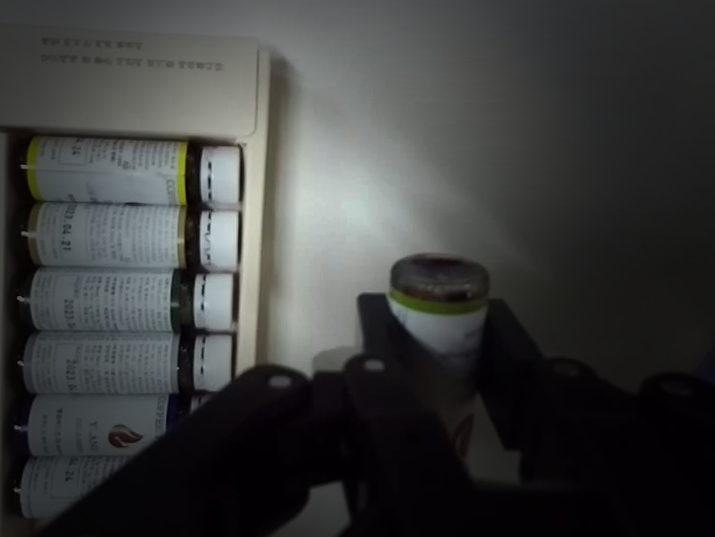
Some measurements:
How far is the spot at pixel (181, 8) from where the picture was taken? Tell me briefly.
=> 25 cm.
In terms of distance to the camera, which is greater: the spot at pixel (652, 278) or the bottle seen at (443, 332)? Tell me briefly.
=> The spot at pixel (652, 278) is deeper.
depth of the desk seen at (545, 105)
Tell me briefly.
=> 28 cm.
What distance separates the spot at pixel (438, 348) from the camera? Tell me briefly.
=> 16 cm or so.
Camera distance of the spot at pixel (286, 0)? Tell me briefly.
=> Around 26 cm.
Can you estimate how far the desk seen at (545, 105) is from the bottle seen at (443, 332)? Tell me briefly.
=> Estimated: 16 cm.
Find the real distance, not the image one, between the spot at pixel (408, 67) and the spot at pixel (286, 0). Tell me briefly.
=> Just about 6 cm.
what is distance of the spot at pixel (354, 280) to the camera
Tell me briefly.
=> Roughly 27 cm from the viewpoint.
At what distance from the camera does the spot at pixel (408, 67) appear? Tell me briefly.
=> Roughly 27 cm.
